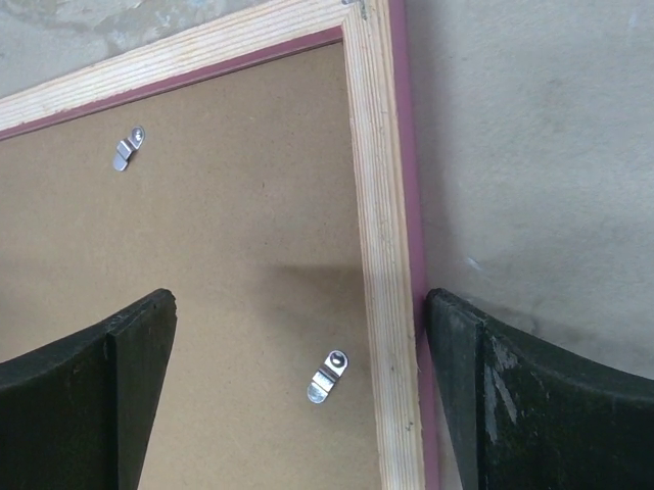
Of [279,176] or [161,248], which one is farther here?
[161,248]

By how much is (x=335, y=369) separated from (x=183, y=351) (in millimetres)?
75

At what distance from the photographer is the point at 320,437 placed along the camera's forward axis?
0.565 ft

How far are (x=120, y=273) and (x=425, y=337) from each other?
14.7 centimetres

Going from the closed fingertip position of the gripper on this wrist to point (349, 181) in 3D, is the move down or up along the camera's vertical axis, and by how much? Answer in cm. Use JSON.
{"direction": "up", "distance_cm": 4.0}

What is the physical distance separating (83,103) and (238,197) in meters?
0.10

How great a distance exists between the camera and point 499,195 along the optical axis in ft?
0.46

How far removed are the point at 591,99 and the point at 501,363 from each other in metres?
0.08

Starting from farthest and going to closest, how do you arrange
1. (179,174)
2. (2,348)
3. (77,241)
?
(2,348)
(77,241)
(179,174)

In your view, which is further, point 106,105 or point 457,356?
point 106,105

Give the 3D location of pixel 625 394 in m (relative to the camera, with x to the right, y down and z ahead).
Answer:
(0.041, 0.021, 0.062)

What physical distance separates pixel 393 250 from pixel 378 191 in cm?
2.0

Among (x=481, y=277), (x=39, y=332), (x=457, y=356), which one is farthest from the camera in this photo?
(x=39, y=332)

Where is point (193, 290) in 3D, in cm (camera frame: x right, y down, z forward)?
(-5.8, 2.0, 19.1)

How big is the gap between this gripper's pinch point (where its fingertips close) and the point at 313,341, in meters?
0.03

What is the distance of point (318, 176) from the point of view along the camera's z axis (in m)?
0.16

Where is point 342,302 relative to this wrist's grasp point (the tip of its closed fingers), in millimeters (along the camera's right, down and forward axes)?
(15, 3, 12)

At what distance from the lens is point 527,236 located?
5.42 inches

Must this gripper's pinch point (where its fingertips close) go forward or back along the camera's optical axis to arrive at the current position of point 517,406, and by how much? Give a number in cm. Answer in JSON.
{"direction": "back", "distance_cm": 6.3}

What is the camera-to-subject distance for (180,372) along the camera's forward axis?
0.656 ft

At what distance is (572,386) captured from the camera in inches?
2.79

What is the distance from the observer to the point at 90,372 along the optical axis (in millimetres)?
87

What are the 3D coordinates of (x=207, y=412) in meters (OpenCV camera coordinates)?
(-0.054, 0.076, 0.196)

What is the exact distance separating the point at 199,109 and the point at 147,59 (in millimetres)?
33

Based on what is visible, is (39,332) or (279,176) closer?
(279,176)

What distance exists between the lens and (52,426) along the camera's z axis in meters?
0.07

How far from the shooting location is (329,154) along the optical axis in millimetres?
157
